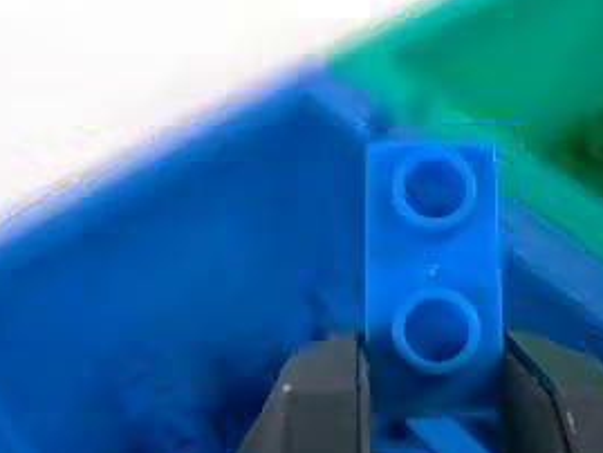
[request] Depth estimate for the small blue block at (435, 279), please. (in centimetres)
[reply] Around 9.8 cm.
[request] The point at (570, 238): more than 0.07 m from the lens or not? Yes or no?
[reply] Yes.
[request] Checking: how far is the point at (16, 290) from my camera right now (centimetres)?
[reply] Around 19.6 cm.
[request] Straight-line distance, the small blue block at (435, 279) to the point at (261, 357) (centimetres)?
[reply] Around 13.8 cm.
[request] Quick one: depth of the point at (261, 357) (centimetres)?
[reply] Around 23.0 cm.
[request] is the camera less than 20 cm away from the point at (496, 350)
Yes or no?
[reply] Yes.
